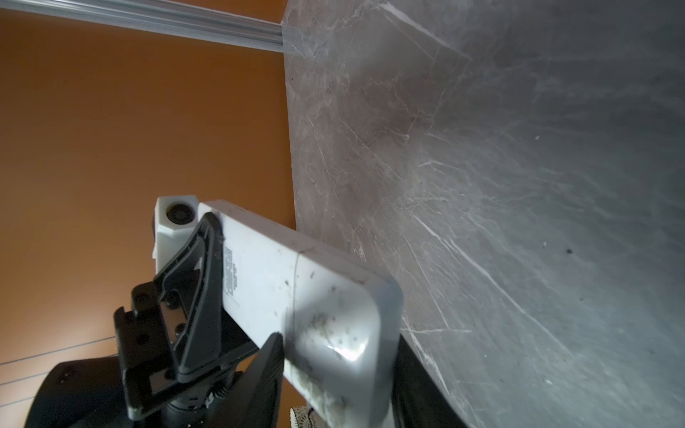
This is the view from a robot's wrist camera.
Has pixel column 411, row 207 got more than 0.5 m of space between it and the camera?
no
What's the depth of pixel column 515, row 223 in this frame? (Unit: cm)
13.8 cm
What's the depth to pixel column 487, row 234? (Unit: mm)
154 mm
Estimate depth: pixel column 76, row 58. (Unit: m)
0.459 m
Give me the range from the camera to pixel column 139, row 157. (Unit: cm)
50.3 cm
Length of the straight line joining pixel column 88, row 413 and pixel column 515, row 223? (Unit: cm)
30.7 cm
